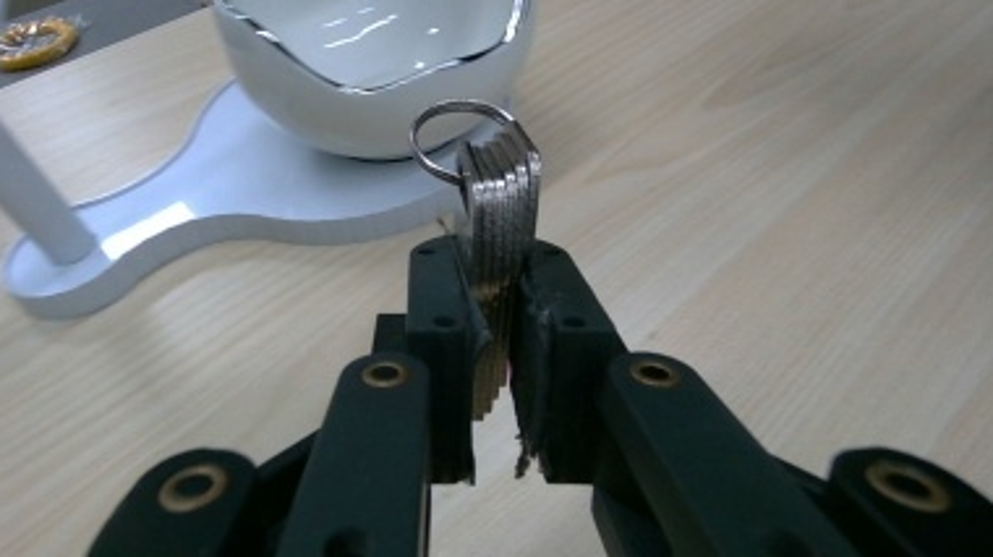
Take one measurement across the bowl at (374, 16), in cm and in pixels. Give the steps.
Physical size ≈ 11.7 cm
Edge pixels: (226, 44), (529, 44)
Apparent size = 529 - 226 = 303 px
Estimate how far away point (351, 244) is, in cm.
24.7
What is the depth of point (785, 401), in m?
0.181
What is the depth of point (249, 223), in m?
0.250
